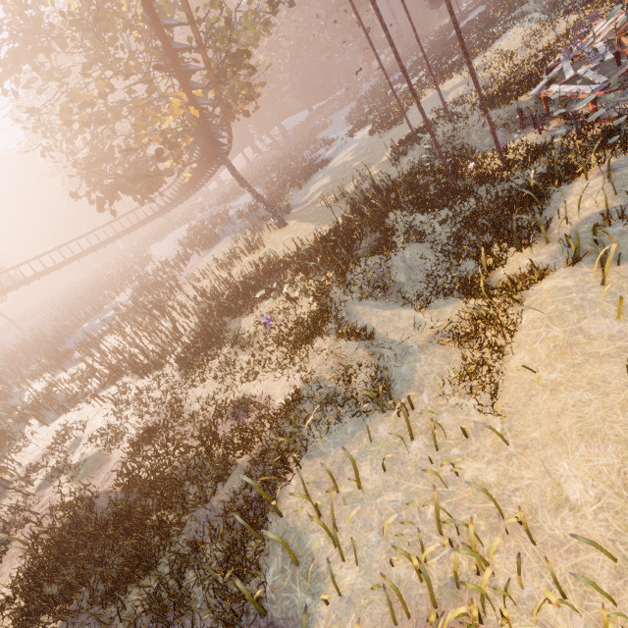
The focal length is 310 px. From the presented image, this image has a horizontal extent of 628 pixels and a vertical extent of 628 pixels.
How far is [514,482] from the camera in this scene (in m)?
5.88

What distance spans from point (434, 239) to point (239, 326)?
9.55 m

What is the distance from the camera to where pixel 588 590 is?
4414mm

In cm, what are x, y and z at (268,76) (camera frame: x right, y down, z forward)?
(-784, -4087, 5394)

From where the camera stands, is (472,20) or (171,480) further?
(472,20)

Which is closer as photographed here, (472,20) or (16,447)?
(16,447)

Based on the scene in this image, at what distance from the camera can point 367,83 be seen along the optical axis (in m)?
67.4

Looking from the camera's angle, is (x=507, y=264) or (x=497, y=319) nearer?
(x=497, y=319)

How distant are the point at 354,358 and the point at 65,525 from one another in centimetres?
1008

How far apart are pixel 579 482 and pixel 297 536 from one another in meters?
5.17

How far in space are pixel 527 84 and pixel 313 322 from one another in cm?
1717

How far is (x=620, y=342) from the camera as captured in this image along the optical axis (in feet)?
19.8

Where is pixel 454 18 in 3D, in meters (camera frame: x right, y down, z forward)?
(4.88, -10.25, 10.88)

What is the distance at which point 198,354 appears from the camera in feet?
46.7

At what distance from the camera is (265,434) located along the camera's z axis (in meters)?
8.98

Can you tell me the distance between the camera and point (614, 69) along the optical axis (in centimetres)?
1354

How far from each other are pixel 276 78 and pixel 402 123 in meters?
71.3

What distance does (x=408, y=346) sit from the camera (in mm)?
9508

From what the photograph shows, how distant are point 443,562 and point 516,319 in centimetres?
559

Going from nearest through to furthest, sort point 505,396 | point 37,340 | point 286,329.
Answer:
point 505,396, point 286,329, point 37,340

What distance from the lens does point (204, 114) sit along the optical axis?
677 inches

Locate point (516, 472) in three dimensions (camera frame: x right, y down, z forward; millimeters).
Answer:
(3852, 3012, 5969)

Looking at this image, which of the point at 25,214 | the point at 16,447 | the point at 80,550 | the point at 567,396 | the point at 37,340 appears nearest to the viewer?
the point at 567,396
